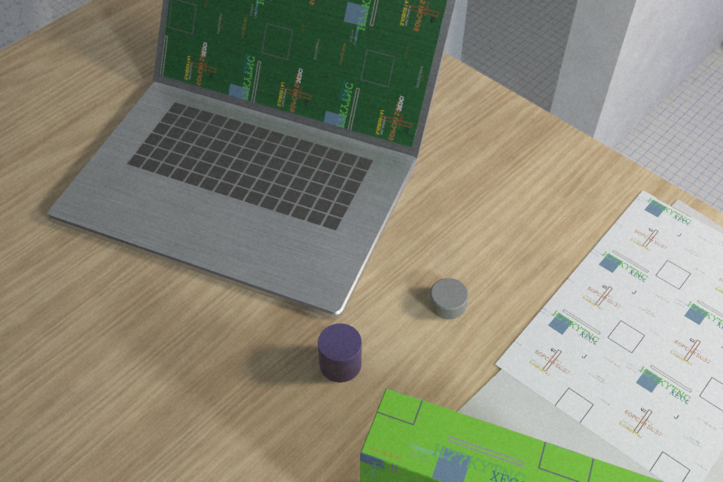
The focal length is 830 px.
### Depth reading at the laptop located at (x=269, y=142)?
98.3 cm

### what depth is the cylinder located at (x=340, y=352) at
77.6 cm

### Estimate depth: the point at (x=320, y=120).
99.4 cm

### how far is it the laptop located at (x=269, y=142) to the point at (x=660, y=334)
48.4 cm

### How far away from the viewer does the point at (x=660, y=334) sit?
83.6 cm

### How far into the scene is the point at (x=571, y=474), counting from the camera?
56.9 cm

### What's the depth to the point at (x=327, y=35)?
96.3 cm

